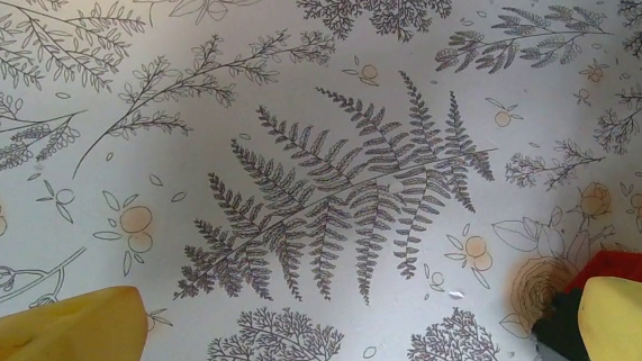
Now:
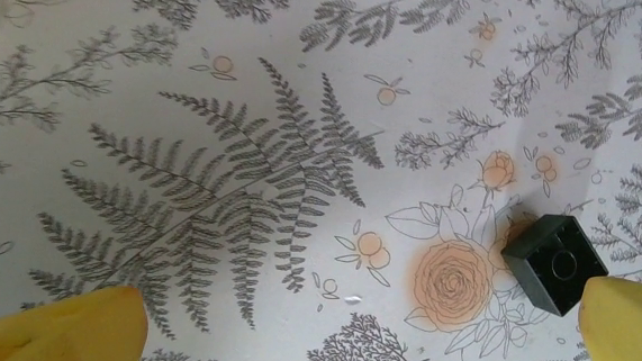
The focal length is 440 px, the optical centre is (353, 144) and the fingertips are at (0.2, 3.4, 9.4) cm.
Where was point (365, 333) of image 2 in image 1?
[464, 328]
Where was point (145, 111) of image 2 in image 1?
[302, 102]
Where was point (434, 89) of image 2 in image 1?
[544, 118]
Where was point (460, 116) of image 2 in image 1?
[565, 146]
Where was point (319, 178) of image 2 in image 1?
[439, 181]
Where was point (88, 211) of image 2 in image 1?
[246, 178]
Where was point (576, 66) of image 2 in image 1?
out of view
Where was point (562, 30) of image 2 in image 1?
out of view
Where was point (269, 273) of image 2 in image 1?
[387, 258]
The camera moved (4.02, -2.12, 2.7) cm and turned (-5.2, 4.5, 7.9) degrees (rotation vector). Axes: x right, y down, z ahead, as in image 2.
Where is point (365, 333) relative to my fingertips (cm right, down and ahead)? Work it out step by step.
Match in image 1: (464, 328)
Lens distortion: small
Corrected for the turn = (464, 328) rotated by (5.2, -4.5, -7.9) degrees = (445, 266)
Disparity in x = 445 - 365 = 80 px
Pixels from centre = 445 - 353 = 92 px
Depth = (focal length * move right - pixels from centre * move ahead) / disparity = (440 * 4.02 - 92 * 2.7) / 80 = (1768.8 - 248.4) / 80 = 1520.4 / 80 = 19.0 cm
Right of the camera = (x - centre x) * depth / focal length = (365 - 353) * 19.0 / 440 = 0.5 cm
Down from the camera = (y - centre y) * depth / focal length = (333 - 144) * 19.0 / 440 = 8.2 cm
From the fingertips = (right, down, depth) - fingertips = (0.5, 8.2, 19.0) - (0.2, 3.4, 9.4) = (0.3, 4.8, 9.6) cm
Between the fingers? no
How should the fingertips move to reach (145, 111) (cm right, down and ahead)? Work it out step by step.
Match in image 1: (302, 102)
Lens distortion: small
Corrected for the turn = (302, 102) rotated by (5.2, -4.5, -7.9) degrees = (258, 71)
Disparity in x = 258 - 145 = 113 px
Pixels from centre = 258 - 353 = -95 px
Depth = (focal length * move right - pixels from centre * move ahead) / disparity = (440 * 4.02 - (-95) * 2.7) / 113 = (1768.8 - (-256.5)) / 113 = 2025.3 / 113 = 17.9 cm
Right of the camera = (x - centre x) * depth / focal length = (145 - 353) * 17.9 / 440 = -8.5 cm
Down from the camera = (y - centre y) * depth / focal length = (111 - 144) * 17.9 / 440 = -1.3 cm
From the fingertips = (right, down, depth) - fingertips = (-8.5, -1.3, 17.9) - (0.2, 3.4, 9.4) = (-8.7, -4.7, 8.5) cm
Between the fingers? no
